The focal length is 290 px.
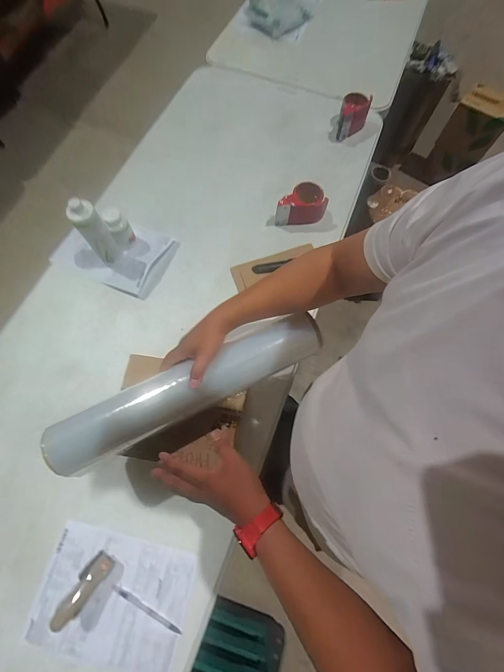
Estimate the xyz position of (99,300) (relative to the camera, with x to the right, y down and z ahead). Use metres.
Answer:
(-0.422, -0.098, 0.806)

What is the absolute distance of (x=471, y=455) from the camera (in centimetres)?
17.5

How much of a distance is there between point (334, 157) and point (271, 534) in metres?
1.12

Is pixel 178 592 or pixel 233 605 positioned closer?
pixel 178 592

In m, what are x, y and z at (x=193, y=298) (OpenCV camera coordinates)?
(-0.161, -0.103, 0.801)

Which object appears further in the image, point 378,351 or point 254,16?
point 254,16

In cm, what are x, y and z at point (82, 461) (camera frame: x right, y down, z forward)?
(-28.6, 21.3, 49.2)

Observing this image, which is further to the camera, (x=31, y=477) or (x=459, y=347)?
(x=31, y=477)

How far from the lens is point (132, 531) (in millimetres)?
626

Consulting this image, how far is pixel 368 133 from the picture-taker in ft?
3.44

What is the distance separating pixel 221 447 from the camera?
1.392 ft

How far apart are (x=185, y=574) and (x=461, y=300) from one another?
0.70 metres

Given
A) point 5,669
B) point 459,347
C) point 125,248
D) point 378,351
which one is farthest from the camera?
point 125,248

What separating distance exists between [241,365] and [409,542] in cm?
37.7

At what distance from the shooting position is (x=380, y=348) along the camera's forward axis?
0.28 meters

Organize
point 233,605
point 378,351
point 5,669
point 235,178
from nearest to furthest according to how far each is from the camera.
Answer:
point 378,351 → point 5,669 → point 235,178 → point 233,605

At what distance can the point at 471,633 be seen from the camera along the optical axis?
14.3 centimetres

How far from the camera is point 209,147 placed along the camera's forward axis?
3.139 ft

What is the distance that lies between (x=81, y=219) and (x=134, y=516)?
679 mm

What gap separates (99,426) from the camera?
49.8 cm

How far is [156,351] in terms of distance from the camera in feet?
2.53

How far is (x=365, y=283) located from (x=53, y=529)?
790 millimetres

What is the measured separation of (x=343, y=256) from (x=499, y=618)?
39.4 cm
